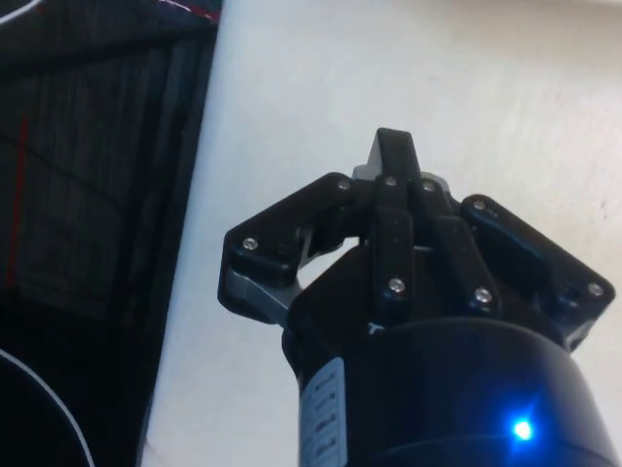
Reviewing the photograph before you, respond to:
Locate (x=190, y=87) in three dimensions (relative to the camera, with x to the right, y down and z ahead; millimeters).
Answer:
(-245, -294, 1222)

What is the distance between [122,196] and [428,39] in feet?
3.625

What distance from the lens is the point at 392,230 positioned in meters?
0.161

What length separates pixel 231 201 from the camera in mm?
463

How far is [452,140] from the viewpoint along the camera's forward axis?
0.422m

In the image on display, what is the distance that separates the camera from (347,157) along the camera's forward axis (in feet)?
1.435

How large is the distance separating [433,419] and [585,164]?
359mm

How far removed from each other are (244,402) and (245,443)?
0.046 m

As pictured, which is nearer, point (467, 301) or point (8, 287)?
point (467, 301)

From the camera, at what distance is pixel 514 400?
11.2cm

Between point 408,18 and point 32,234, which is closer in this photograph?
point 408,18

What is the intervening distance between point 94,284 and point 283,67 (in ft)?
3.946

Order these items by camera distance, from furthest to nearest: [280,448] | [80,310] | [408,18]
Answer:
[80,310] > [280,448] > [408,18]

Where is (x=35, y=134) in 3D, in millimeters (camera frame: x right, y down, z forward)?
(-615, -222, 1355)

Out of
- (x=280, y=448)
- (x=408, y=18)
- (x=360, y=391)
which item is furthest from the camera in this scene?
(x=280, y=448)

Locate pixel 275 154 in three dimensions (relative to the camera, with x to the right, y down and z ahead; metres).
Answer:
(-0.026, -0.058, 0.444)

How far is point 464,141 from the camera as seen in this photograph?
421 mm

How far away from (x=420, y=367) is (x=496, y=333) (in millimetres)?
19

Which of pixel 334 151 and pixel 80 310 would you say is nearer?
pixel 334 151

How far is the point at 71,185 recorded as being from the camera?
4.556 ft

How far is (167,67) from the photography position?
1.055m

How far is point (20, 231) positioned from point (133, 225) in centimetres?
47.8

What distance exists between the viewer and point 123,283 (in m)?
1.291
